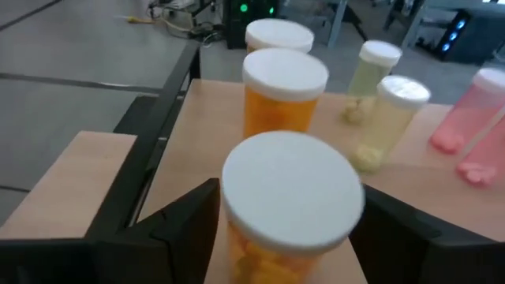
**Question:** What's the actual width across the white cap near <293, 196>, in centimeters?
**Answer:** My estimate is 4.4 cm.

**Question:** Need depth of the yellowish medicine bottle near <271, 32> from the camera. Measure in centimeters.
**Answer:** Estimated at 16.8 cm.

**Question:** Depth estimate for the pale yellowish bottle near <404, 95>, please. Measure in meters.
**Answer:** 0.137 m or so.

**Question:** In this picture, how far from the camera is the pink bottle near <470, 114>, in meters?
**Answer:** 0.174 m.

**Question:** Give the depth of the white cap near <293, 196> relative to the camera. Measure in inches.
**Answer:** 3.0 in from the camera.

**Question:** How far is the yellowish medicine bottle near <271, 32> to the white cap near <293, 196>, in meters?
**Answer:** The distance is about 0.127 m.

